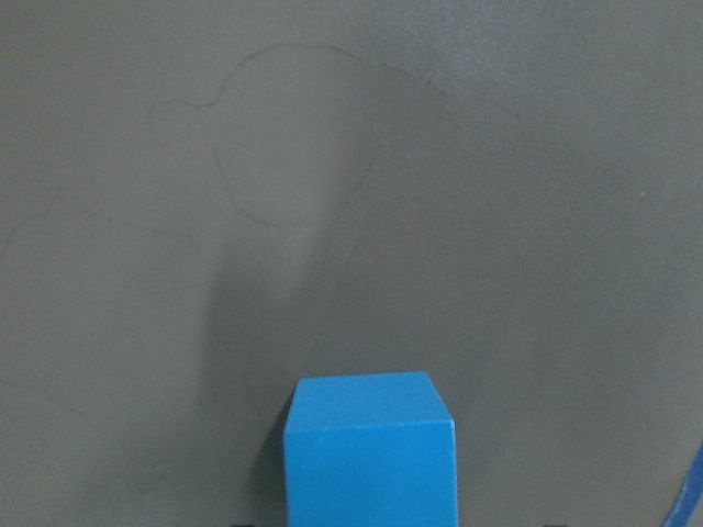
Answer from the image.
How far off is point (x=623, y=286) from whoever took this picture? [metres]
approximately 0.194 m

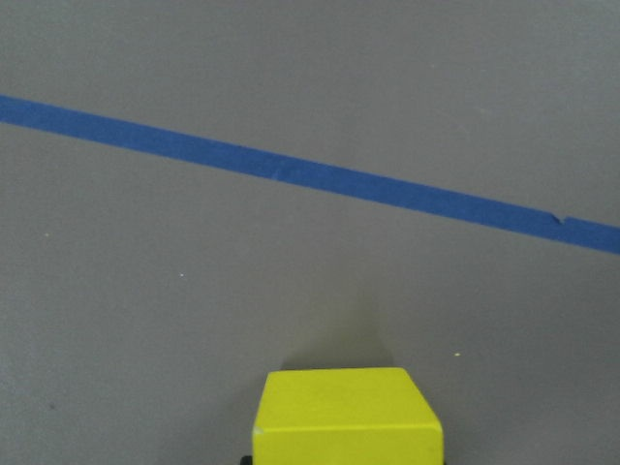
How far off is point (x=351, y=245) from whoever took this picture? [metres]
approximately 0.170 m

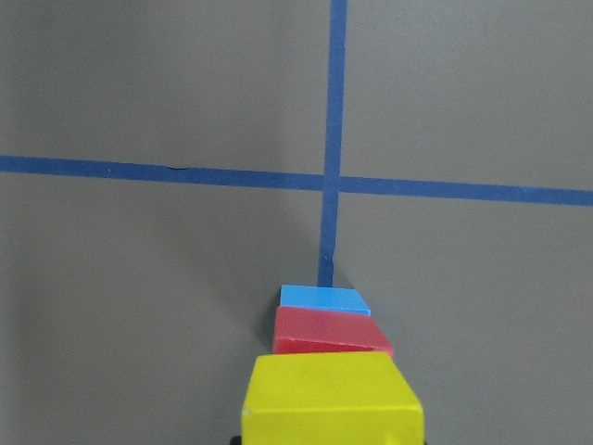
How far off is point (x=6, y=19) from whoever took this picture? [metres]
approximately 0.255 m

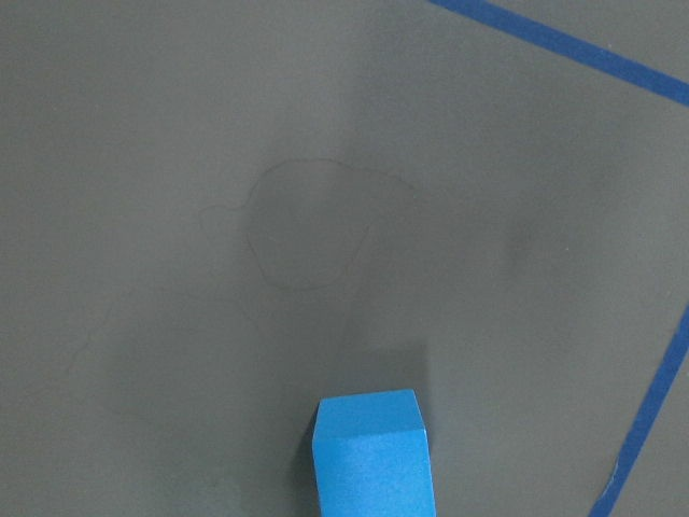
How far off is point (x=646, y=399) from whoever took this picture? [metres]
approximately 0.255 m

